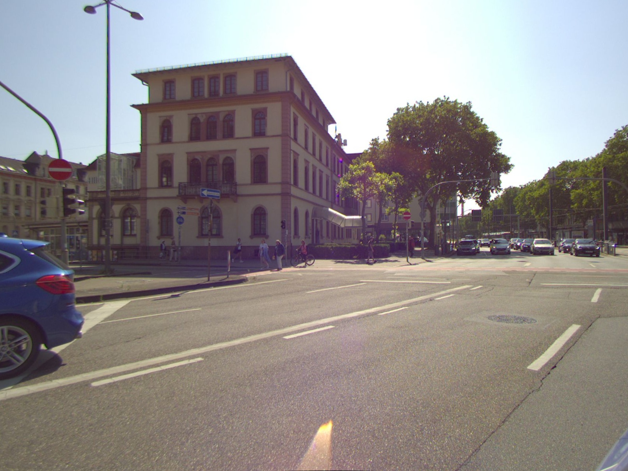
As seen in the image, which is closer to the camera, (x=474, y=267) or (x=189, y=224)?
(x=474, y=267)

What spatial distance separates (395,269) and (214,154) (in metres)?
19.7

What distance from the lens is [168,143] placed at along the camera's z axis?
34250 mm

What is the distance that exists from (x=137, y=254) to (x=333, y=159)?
2458 cm

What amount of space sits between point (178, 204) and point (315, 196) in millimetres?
13163

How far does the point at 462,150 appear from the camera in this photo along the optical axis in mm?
44807

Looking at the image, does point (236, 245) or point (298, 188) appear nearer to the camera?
point (236, 245)

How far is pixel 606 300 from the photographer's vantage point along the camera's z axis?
868 centimetres

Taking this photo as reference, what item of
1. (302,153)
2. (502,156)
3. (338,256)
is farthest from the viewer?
(502,156)

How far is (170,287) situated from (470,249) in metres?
31.0

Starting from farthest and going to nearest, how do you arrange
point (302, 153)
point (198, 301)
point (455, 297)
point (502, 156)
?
point (502, 156) → point (302, 153) → point (198, 301) → point (455, 297)

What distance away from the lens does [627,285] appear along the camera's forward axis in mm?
11233

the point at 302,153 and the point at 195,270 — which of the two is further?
the point at 302,153

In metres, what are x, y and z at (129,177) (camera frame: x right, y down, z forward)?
(-31.13, -9.41, 67.34)

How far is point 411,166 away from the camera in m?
49.1

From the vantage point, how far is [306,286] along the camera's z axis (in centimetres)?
1274

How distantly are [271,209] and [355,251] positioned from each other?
748 cm

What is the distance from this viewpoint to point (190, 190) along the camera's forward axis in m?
33.7

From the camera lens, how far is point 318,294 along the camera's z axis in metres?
10.7

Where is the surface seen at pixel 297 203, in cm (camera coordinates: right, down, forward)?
(-139, -266, 3406)

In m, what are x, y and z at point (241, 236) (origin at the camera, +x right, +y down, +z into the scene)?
(-5.91, 0.06, 32.43)

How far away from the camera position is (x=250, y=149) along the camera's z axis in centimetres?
3220

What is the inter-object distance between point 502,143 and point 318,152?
22.0 m
